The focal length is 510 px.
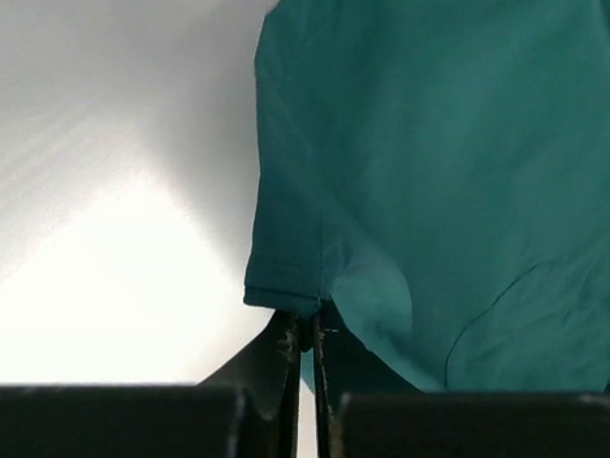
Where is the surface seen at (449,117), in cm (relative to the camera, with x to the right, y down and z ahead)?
(7.1, -5.6, 25.6)

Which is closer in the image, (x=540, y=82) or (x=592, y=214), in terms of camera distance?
(x=540, y=82)

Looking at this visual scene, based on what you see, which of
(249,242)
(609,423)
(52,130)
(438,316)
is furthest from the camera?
(438,316)

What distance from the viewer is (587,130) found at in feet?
0.99

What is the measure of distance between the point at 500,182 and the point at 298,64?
14.2cm

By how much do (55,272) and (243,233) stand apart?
0.267 feet

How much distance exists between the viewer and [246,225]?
0.802 ft

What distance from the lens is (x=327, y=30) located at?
0.703 feet

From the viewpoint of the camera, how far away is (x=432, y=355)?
0.31 metres

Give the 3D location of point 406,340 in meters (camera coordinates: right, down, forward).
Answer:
(0.058, 0.063, 0.297)

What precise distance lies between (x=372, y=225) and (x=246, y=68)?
0.320ft

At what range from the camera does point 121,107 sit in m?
0.20

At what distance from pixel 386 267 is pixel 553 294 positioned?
15.3 centimetres

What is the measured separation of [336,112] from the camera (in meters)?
0.23

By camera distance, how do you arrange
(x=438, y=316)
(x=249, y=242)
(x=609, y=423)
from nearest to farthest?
(x=609, y=423) < (x=249, y=242) < (x=438, y=316)

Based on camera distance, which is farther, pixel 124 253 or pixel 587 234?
pixel 587 234

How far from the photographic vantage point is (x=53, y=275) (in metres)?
0.21

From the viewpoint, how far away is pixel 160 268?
0.770 feet

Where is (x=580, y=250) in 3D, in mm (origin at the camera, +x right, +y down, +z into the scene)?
(186, 14, 348)

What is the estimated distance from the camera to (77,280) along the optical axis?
0.716 ft

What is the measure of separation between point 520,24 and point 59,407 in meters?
0.27

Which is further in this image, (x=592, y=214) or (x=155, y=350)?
(x=592, y=214)

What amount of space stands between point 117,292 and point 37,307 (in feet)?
0.10
